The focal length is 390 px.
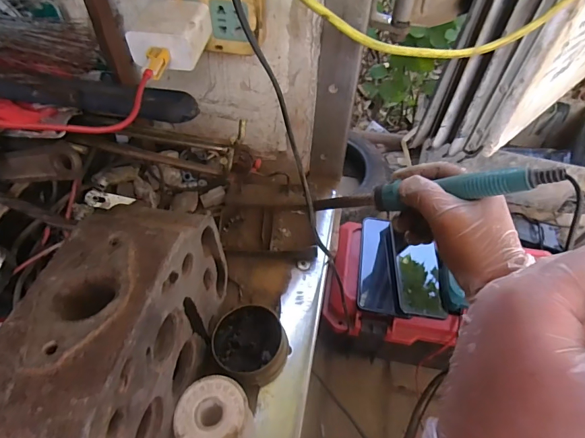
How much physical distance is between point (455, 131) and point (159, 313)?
447 mm

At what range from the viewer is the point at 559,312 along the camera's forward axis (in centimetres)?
15.4

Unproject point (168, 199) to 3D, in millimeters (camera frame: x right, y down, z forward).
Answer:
(-152, -24, 469)

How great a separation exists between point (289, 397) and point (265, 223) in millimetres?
185

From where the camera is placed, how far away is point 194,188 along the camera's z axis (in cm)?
47.9

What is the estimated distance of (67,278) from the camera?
242mm

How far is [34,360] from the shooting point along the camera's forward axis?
20.4 cm

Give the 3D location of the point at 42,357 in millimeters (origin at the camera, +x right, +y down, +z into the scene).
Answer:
(-133, 74, 205)

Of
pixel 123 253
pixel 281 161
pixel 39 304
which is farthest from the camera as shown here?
pixel 281 161

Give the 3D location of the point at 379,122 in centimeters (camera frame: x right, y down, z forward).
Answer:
(25.2, -28.0, 111.8)

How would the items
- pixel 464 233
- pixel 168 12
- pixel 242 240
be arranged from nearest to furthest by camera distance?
pixel 464 233
pixel 168 12
pixel 242 240

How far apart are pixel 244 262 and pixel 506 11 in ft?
1.255

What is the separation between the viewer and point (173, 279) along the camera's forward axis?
0.262 meters

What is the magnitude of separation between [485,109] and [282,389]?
407 mm

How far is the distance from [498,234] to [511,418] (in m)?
0.167

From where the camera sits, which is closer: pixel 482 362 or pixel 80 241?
pixel 482 362

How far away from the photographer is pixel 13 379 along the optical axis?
19.9cm

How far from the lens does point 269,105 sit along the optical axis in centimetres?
44.2

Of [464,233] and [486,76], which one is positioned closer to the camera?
[464,233]

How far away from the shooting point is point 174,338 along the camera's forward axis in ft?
0.928

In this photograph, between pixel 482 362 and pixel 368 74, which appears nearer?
pixel 482 362

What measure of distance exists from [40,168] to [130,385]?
0.215 m

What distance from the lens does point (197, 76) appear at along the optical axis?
42.9 centimetres
